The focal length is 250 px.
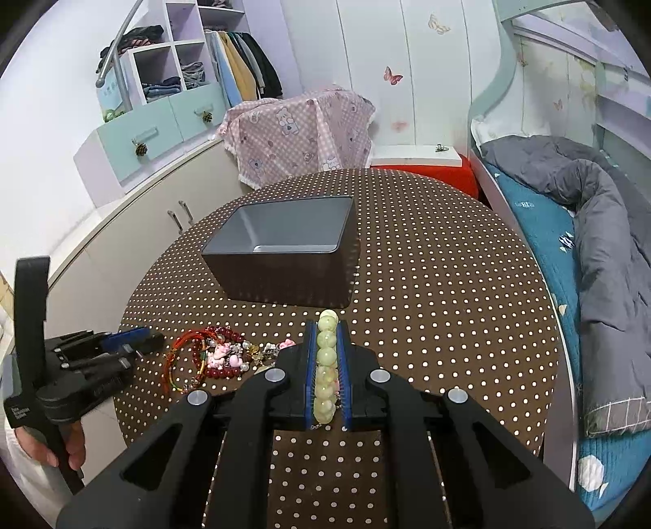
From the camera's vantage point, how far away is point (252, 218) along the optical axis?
29.6 cm

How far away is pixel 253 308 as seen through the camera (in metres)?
0.251

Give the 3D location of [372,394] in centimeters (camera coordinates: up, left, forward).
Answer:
(-3.9, -1.5, 6.9)

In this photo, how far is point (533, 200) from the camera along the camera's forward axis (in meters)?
0.733

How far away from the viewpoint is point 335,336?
0.386 feet

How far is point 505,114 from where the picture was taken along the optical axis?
1.073 m

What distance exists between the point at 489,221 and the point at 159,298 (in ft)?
1.513

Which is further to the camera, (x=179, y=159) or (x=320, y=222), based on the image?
(x=179, y=159)

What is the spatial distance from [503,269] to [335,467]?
0.245 meters

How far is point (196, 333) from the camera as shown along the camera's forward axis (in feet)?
0.754

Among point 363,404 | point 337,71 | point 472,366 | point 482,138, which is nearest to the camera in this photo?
point 363,404

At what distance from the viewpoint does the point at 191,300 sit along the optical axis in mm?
277

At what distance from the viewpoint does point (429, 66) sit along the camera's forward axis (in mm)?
1071

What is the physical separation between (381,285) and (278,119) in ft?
3.186

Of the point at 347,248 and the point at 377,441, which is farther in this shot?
the point at 347,248

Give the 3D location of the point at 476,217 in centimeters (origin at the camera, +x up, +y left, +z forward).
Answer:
(6.5, -20.6, 29.2)

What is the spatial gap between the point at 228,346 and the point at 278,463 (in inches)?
4.55
